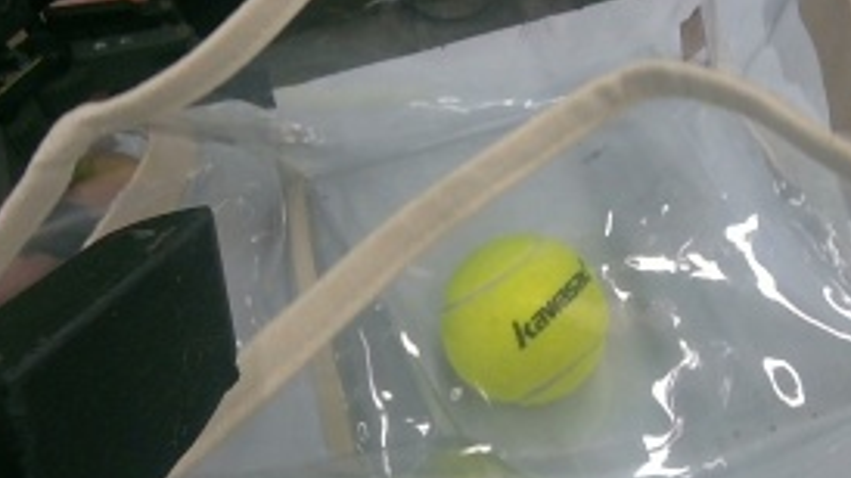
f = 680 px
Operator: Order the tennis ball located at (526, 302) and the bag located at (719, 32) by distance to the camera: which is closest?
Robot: the tennis ball
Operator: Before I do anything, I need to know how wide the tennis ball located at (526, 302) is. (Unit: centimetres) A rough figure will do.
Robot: approximately 6 cm
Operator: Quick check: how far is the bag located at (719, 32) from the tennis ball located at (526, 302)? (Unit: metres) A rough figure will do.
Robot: approximately 0.20 m
